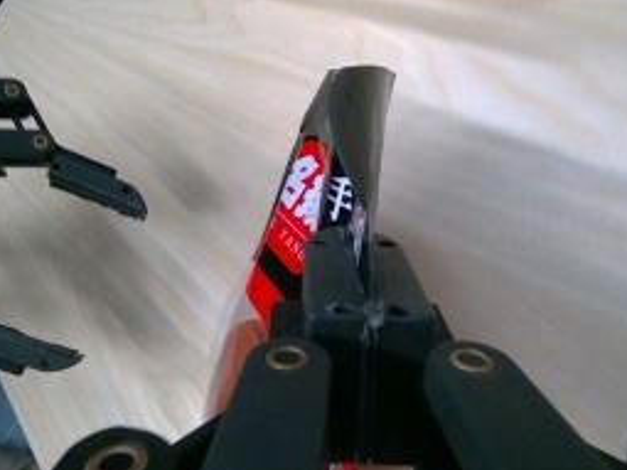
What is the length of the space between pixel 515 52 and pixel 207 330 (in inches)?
6.50

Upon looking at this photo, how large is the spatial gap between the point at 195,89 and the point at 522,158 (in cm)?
18.9

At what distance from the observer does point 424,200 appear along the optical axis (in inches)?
7.81

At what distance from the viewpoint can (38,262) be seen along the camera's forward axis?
1.037 ft

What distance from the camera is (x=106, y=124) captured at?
1.102 ft

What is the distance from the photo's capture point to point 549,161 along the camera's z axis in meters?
0.180

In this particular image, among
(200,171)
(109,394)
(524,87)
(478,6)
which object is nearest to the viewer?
(524,87)

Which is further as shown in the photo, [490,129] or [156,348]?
[156,348]

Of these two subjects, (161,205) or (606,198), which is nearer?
(606,198)

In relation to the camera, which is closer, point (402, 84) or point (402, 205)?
point (402, 205)

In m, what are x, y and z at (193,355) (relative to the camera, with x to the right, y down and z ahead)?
(-0.052, 0.052, 0.226)

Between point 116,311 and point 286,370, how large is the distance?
0.215 m

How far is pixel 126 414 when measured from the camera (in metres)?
0.232

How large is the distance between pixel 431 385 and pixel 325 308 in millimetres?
19

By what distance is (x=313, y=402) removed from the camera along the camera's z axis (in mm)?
64

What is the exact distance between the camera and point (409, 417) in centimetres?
8.1

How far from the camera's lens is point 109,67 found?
0.363m

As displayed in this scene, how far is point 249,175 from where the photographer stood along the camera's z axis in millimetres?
250

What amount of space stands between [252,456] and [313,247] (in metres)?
0.056

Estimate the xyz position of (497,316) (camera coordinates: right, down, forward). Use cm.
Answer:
(5.8, 2.5, 16.9)

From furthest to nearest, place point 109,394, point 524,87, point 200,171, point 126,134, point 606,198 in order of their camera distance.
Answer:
point 126,134 → point 200,171 → point 109,394 → point 524,87 → point 606,198

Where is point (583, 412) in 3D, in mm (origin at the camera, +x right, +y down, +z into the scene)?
(74, 48, 148)

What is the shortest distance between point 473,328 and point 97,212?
224 mm
